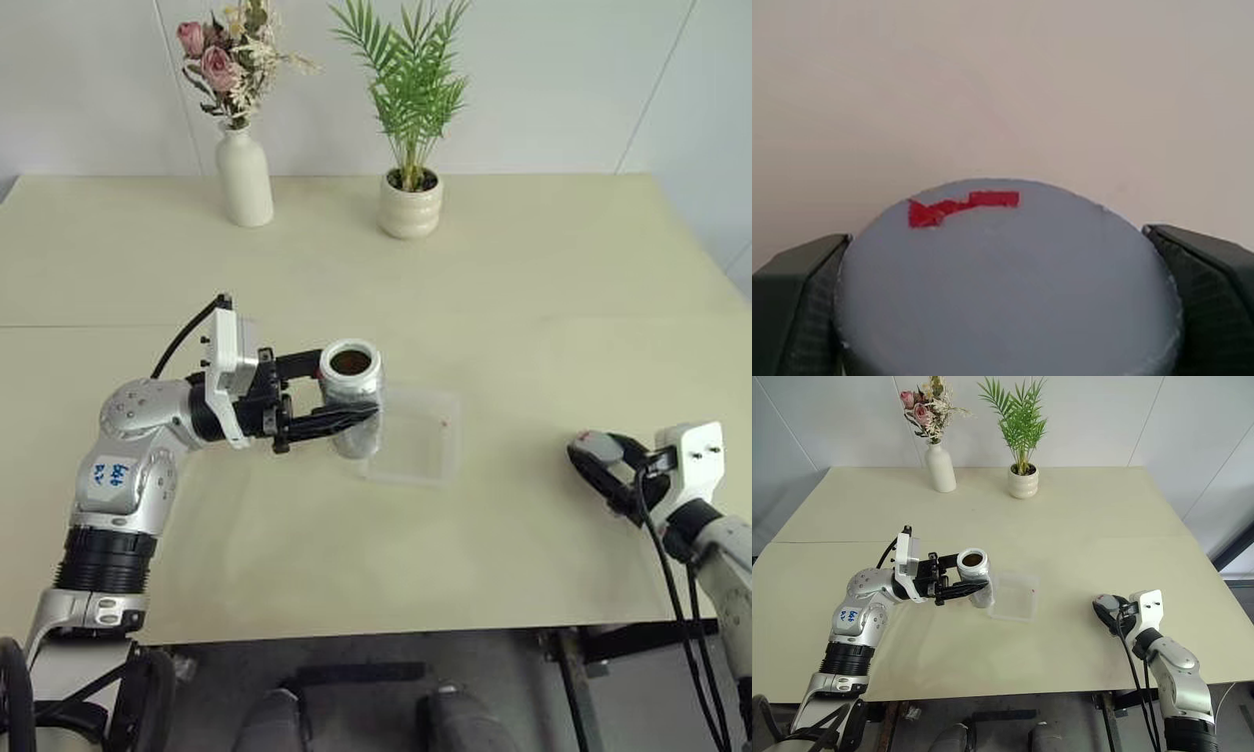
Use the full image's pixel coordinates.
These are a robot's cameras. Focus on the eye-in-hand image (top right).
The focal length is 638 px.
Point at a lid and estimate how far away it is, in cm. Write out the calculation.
Position in the image: (1010, 312)
Opposite edges: (836, 322), (1182, 322)
Size in pixels = 1182 - 836 = 346 px
Actual size ~ 4.4 cm
Depth = focal length * actual size / size in pixels = 638 * 4.4 / 346 = 8.1 cm
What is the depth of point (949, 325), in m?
0.077
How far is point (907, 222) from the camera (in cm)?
9.3
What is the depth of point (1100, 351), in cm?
7.4
